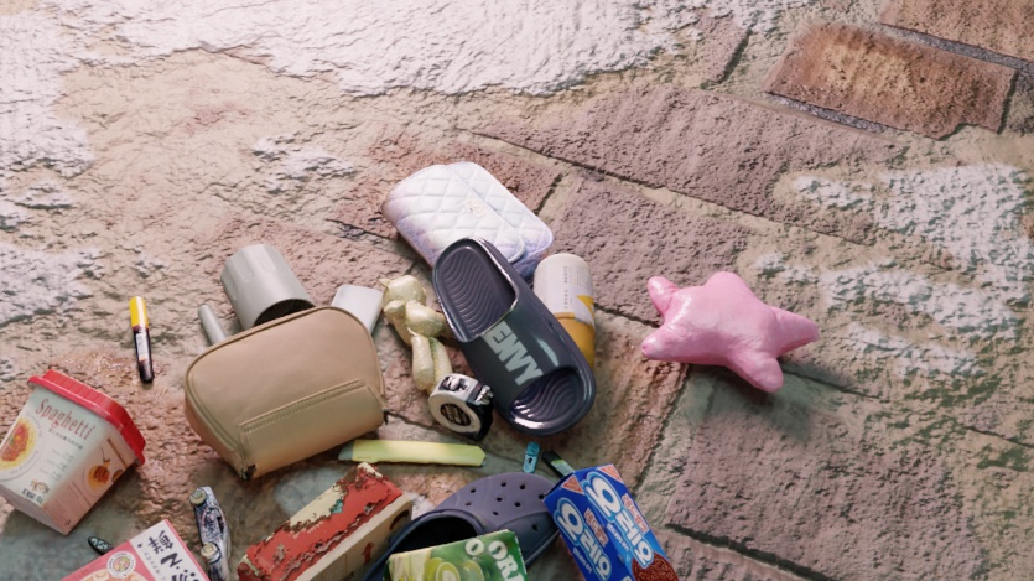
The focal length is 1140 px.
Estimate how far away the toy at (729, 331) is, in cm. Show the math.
Opposite edges: (646, 287), (818, 335)
Actual span parallel to the image plane: about 19.8 cm
Apparent span = sqrt((818 - 646)^2 + (335 - 287)^2) = 179 px
Depth = focal length * actual span / apparent span = 1140 * 19.8 / 179 = 126.1 cm
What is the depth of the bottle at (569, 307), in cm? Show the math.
Opposite edges: (582, 258), (589, 364)
Actual span parallel to the image plane: about 11.7 cm
Apparent span = sqrt((589 - 582)^2 + (364 - 258)^2) = 106 px
Depth = focal length * actual span / apparent span = 1140 * 11.7 / 106 = 125.8 cm
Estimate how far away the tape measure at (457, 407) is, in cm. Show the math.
Opposite edges: (429, 393), (493, 419)
Actual span parallel to the image plane: about 7.2 cm
Apparent span = sqrt((493 - 429)^2 + (419 - 393)^2) = 69 px
Depth = focal length * actual span / apparent span = 1140 * 7.2 / 69 = 119.0 cm
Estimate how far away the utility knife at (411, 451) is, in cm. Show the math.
Opposite edges: (340, 450), (485, 454)
Actual span parallel to the image plane: about 15.0 cm
Apparent span = sqrt((485 - 340)^2 + (454 - 450)^2) = 145 px
Depth = focal length * actual span / apparent span = 1140 * 15.0 / 145 = 117.9 cm
